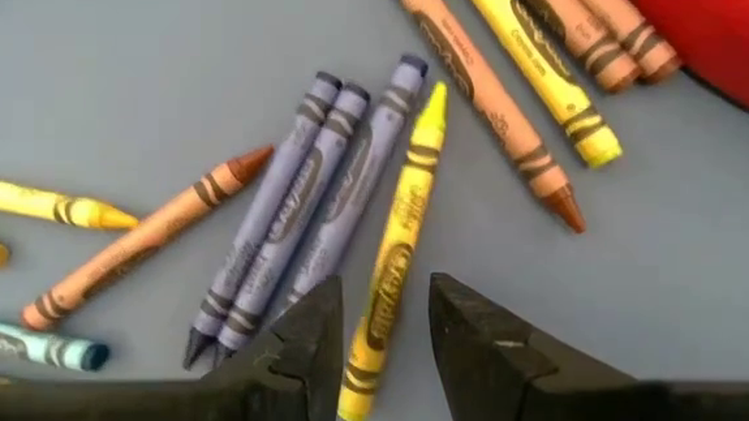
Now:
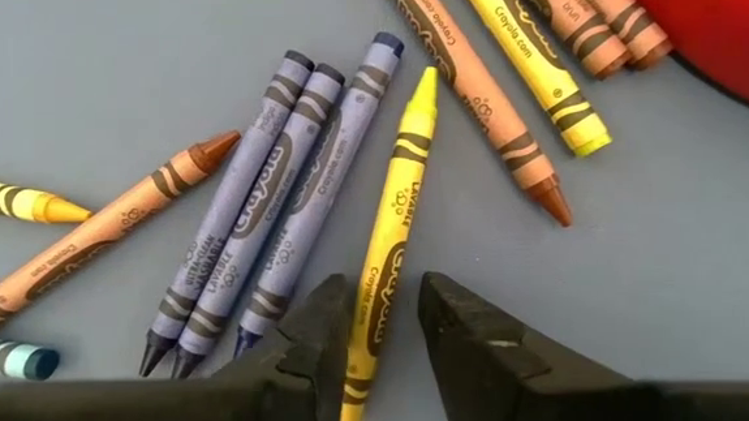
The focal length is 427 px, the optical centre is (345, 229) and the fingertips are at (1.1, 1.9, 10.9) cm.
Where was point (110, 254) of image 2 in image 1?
[155, 258]
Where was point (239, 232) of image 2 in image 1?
[273, 238]
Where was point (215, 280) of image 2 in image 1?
[252, 282]
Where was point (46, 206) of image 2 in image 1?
[100, 214]
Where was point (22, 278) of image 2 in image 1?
[79, 279]
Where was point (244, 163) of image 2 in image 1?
[277, 175]
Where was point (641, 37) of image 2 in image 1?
[652, 54]
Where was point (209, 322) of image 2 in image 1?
[245, 320]
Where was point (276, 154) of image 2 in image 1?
[308, 166]
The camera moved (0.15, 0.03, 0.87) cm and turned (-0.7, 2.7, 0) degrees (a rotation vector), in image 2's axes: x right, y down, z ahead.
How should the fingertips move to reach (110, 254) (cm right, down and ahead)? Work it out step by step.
Same point in image 1: (155, 258)
Lens distortion: small
With the camera's turn undone = (155, 258) rotated by (0.7, -2.7, 0) degrees = (131, 253)
Parallax in x = 131 − 110 = 21 px
Pixels from centre = 131 − 345 = -214 px
Depth = (focal length × move right − pixels from centre × move ahead) / parallax = (427 × 0.15 − (-214) × 0.87) / 21 = (64.05 − (-186.18)) / 21 = 250.23 / 21 = 11.9 cm
Right of the camera = (x − centre x) × depth / focal length = (110 − 345) × 11.9 / 427 = -6.5 cm
Down from the camera = (y − centre y) × depth / focal length = (254 − 229) × 11.9 / 427 = 0.7 cm
From the fingertips = (right, down, depth) − fingertips = (-6.5, 0.7, 11.9) − (1.1, 1.9, 10.9) = (-7.6, -1.2, 1.0) cm
Is that point where the fingertips would close? no
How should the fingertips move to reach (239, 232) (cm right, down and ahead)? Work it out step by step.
Same point in image 1: (273, 238)
Lens distortion: small
With the camera's turn undone = (273, 238) rotated by (0.7, -2.7, 0) degrees = (252, 233)
Parallax in x = 252 − 239 = 13 px
Pixels from centre = 252 − 345 = -93 px
Depth = (focal length × move right − pixels from centre × move ahead) / parallax = (427 × 0.15 − (-93) × 0.87) / 13 = (64.05 − (-80.91)) / 13 = 144.96 / 13 = 11.2 cm
Right of the camera = (x − centre x) × depth / focal length = (239 − 345) × 11.2 / 427 = -2.8 cm
Down from the camera = (y − centre y) × depth / focal length = (232 − 229) × 11.2 / 427 = 0.1 cm
From the fingertips = (right, down, depth) − fingertips = (-2.8, 0.1, 11.2) − (1.1, 1.9, 10.9) = (-3.9, -1.8, 0.3) cm
Is that point where the fingertips would close? maybe
